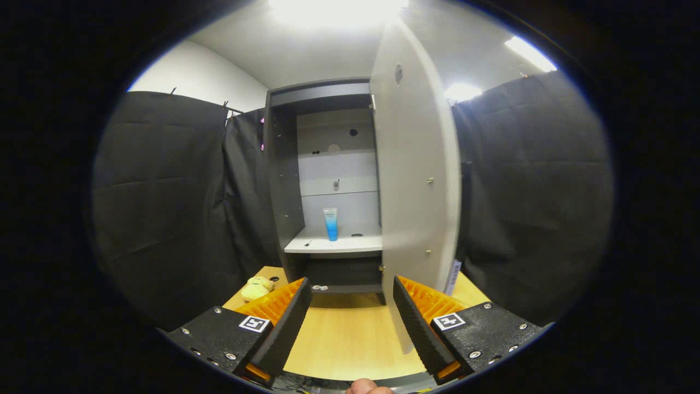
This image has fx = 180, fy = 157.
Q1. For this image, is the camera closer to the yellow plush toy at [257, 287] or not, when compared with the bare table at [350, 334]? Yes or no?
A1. no

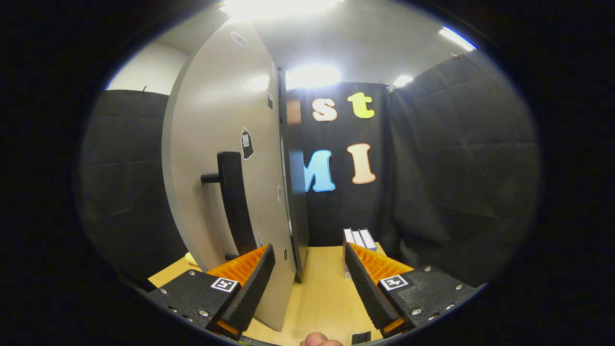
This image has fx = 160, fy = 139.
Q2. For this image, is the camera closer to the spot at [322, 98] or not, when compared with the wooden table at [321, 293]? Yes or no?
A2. no

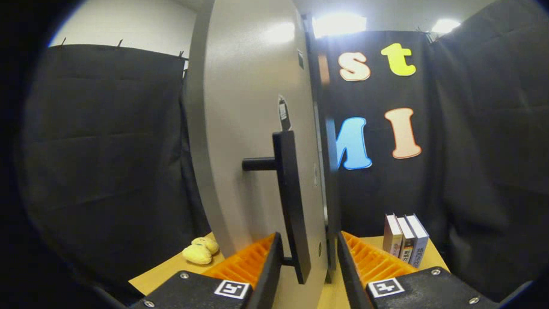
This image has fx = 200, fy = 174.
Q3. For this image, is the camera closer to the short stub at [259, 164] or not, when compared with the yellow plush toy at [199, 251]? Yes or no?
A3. yes

